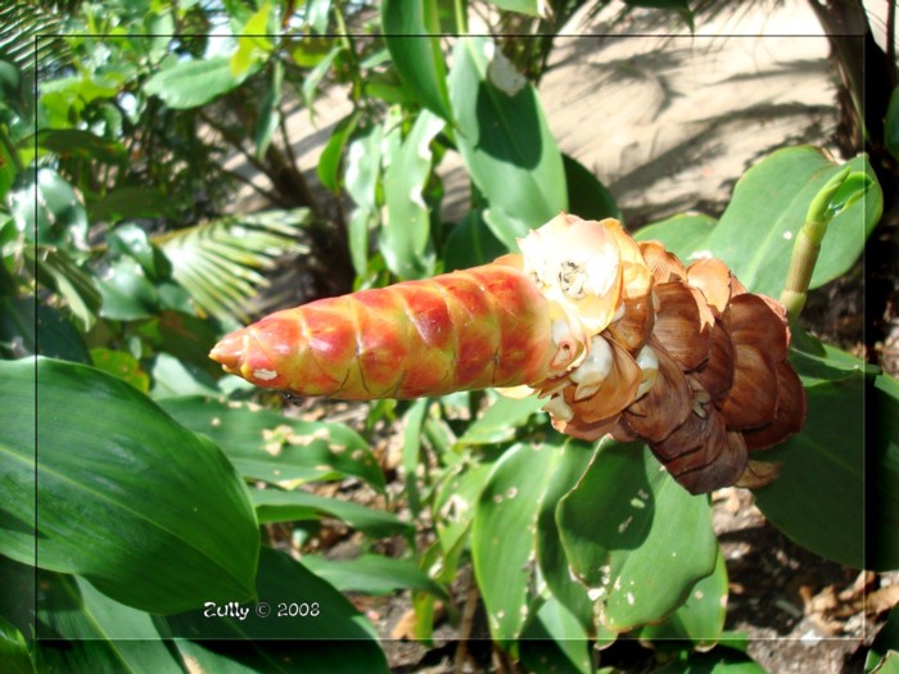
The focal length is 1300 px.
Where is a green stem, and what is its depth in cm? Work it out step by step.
Pixel: (809, 245)
Endpoints: (790, 321), (846, 167)
Size in pixels = sqrt((846 - 790)^2 + (321 - 167)^2) = 164 px
Actual size: about 5.0 cm
Depth = focal length * actual size / size in pixels = 1300 * 5.0 / 164 = 39.6 cm
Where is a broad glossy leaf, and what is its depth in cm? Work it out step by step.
Pixel: (278, 442)
Endpoints: (159, 403), (383, 475)
Size in pixels = sqrt((383 - 159)^2 + (475 - 403)^2) = 235 px
Actual size: about 10.7 cm
Depth = focal length * actual size / size in pixels = 1300 * 10.7 / 235 = 59.2 cm
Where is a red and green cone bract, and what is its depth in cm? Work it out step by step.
Pixel: (560, 348)
Endpoints: (226, 338), (791, 369)
Size in pixels = sqrt((791 - 226)^2 + (369 - 338)^2) = 566 px
Actual size: about 14.9 cm
Depth = focal length * actual size / size in pixels = 1300 * 14.9 / 566 = 34.2 cm
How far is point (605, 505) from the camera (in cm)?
45.7
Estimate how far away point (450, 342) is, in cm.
31.4
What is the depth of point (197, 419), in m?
0.58
